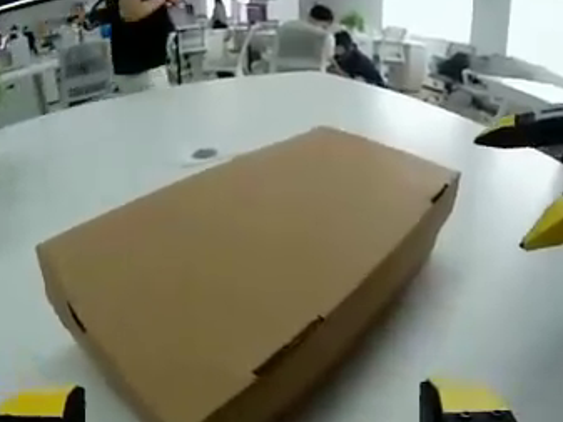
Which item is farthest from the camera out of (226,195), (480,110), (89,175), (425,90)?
(425,90)

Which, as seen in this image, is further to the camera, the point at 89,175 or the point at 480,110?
the point at 480,110

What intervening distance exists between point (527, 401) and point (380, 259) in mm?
173

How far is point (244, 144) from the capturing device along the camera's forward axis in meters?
0.563

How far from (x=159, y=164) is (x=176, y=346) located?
40.8cm

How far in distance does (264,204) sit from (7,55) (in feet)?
18.236

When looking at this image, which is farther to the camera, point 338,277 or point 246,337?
point 338,277

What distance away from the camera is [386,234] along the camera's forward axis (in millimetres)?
201

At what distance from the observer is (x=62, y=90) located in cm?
241.6

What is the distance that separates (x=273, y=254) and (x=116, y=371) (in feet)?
0.316

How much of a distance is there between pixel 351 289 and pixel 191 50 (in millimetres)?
4873

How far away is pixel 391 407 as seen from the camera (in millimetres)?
197

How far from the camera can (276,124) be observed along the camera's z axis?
65.9 centimetres

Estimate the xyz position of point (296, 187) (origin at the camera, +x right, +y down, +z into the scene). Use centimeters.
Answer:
(1.0, -1.6, 24.5)

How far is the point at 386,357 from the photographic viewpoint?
0.231 metres

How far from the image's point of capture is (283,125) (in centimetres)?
65.2

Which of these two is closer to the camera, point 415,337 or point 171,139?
point 415,337

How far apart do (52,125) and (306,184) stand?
0.755 m

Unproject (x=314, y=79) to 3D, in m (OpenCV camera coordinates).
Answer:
(0.112, -0.421, 1.080)

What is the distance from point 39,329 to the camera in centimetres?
22.8

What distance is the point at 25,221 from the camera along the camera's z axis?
36.2cm

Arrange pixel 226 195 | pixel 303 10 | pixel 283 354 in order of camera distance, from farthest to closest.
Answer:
pixel 303 10 → pixel 226 195 → pixel 283 354

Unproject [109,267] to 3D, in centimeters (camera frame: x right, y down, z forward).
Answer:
(-8.8, 2.9, 16.6)
